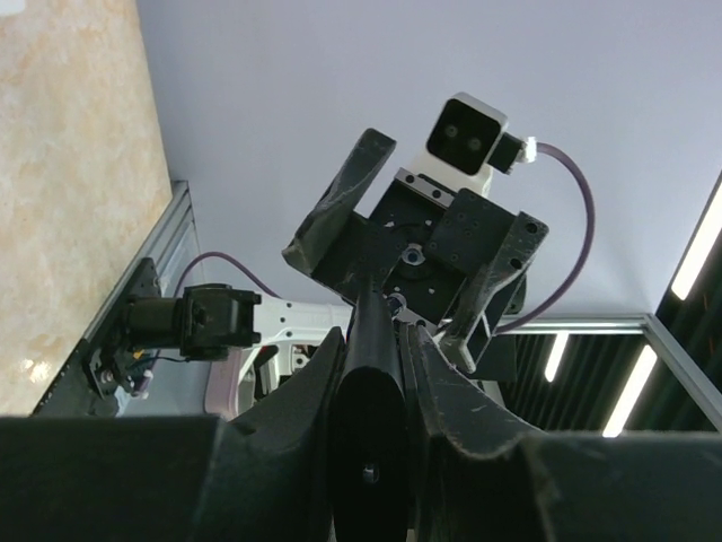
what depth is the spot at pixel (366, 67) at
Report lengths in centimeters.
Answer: Approximately 73.0cm.
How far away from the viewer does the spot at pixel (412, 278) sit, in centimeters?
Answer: About 30.9cm.
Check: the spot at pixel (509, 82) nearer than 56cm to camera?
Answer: no
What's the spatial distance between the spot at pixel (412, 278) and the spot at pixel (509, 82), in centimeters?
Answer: Around 56.9cm, point to point.
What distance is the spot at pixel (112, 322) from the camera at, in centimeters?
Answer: Somewhere near 55.2cm.
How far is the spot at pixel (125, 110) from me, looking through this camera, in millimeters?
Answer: The spot at pixel (125, 110) sits about 598mm away.
